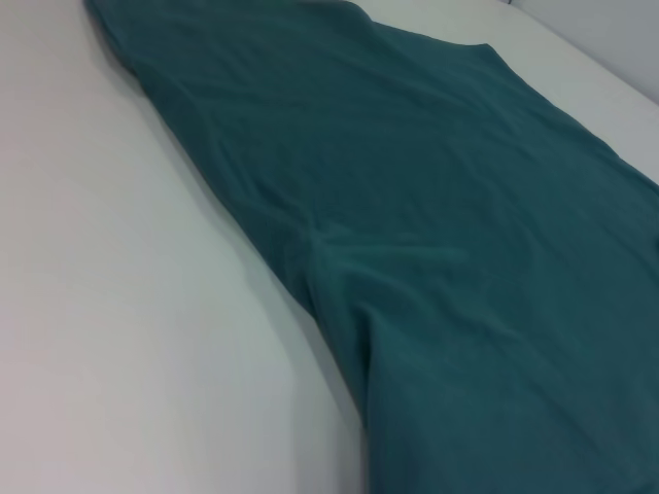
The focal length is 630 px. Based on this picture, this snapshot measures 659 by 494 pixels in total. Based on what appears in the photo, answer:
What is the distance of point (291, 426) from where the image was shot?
0.243 m

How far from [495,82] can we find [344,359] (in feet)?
1.811

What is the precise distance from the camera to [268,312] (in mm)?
289

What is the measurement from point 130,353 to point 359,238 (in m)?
0.156

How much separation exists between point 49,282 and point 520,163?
1.381 ft

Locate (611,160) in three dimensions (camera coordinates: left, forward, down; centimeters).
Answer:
(-29.3, 64.5, -9.3)

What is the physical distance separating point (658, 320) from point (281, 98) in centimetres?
30.6

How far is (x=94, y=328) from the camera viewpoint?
24.6cm

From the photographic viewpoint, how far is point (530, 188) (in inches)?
20.33

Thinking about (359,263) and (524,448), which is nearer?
(524,448)

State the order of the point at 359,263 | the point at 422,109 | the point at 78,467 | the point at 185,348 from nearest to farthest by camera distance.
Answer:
the point at 78,467 → the point at 185,348 → the point at 359,263 → the point at 422,109

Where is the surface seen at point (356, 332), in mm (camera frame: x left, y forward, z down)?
(-15, 278, 37)

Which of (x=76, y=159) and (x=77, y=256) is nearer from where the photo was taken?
(x=77, y=256)

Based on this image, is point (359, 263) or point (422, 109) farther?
point (422, 109)

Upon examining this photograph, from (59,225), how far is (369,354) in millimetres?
150

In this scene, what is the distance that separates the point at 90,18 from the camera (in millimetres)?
476

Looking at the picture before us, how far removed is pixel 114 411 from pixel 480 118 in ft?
1.604

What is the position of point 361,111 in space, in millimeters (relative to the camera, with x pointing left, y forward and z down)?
(-32, 520, -116)

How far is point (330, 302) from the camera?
11.13 inches

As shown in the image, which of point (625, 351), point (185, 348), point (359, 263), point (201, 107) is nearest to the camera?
point (185, 348)

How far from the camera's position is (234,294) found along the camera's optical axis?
29.0cm

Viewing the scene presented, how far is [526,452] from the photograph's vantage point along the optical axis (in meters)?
0.270

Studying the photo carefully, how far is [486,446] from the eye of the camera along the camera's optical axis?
262 millimetres
